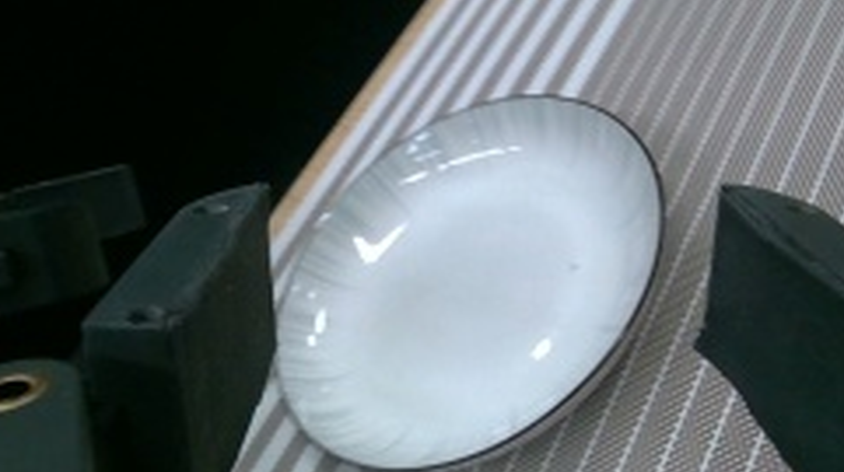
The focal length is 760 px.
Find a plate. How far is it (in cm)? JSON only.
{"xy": [471, 277], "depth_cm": 34.5}
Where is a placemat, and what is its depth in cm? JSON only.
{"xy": [754, 43], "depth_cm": 34.0}
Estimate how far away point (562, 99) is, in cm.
33.5
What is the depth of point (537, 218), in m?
0.341
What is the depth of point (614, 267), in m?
0.292
